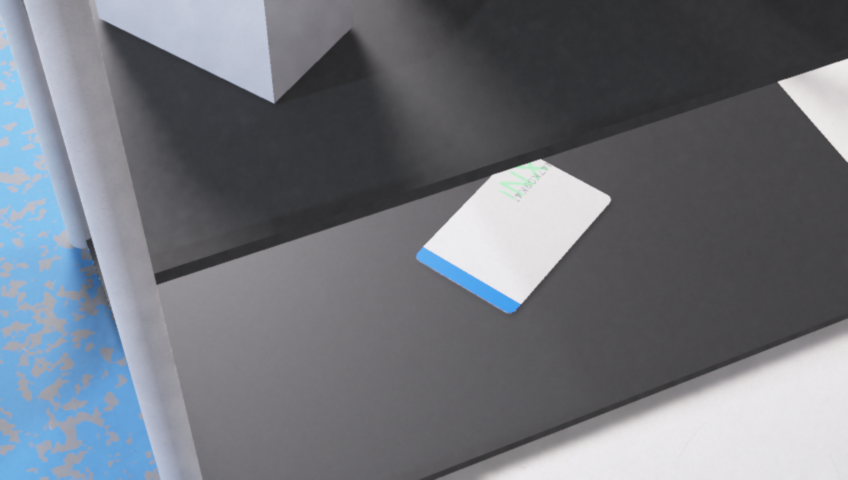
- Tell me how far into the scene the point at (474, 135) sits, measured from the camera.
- around 40.9 cm
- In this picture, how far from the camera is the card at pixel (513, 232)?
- around 61.5 cm
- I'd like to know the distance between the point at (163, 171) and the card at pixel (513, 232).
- around 24.9 cm
